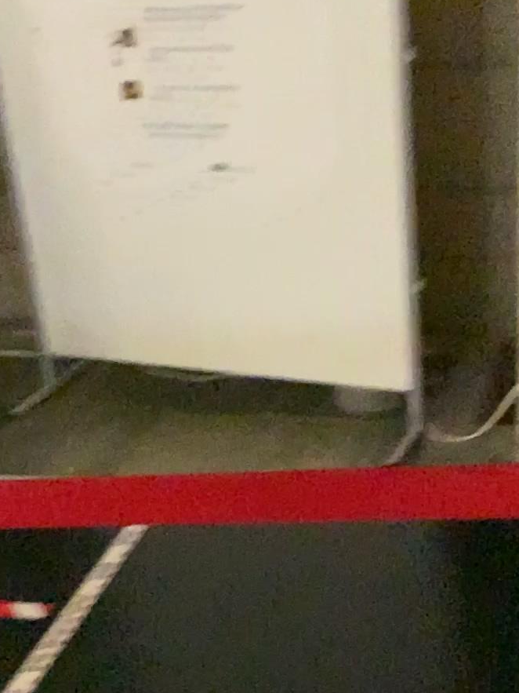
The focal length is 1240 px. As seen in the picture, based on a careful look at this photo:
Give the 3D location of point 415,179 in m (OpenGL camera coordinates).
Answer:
(0.49, 0.52, -3.89)

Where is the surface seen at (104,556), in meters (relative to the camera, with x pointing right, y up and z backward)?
(-0.36, -0.48, -2.85)

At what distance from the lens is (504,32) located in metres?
2.74

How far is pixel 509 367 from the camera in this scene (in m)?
2.99

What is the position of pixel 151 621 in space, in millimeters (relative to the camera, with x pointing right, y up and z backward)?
(-227, -577, -2609)

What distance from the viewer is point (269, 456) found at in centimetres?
337

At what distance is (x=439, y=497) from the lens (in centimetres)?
88

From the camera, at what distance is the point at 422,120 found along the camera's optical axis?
12.6ft

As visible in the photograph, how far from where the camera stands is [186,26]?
127 inches

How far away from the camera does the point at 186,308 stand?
357cm

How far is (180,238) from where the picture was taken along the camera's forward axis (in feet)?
11.4

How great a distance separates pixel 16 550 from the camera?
9.67 feet
